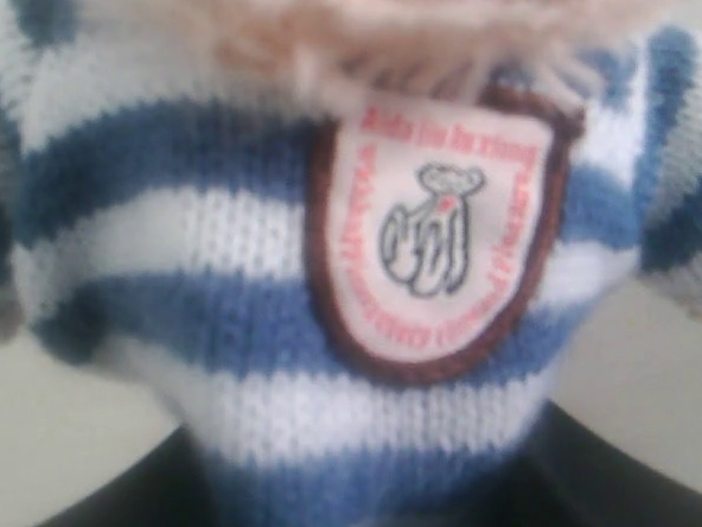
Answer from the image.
Q: Distance between the surface at column 104, row 402 and the surface at column 120, row 439 please
(in centimetres)
A: Around 1.6 centimeters, point to point.
Q: How much distance separates the camera from the surface at column 140, row 432, in centimetres?
A: Close to 23.4 centimeters.
Q: Guess how far the surface at column 33, row 404 is from the lens. (in centimetres)
A: It's about 23.5 centimeters away.
Q: What's the depth of the surface at column 108, row 420 in this frame, in centimetres?
A: Roughly 23.4 centimeters.
Q: depth of the surface at column 681, row 418
(in centimetres)
A: Somewhere near 22.1 centimeters.
Q: Estimate the real-world distance between the surface at column 108, row 420 and the surface at column 681, row 418. (in centimetres)
A: I'd say 21.7 centimeters.
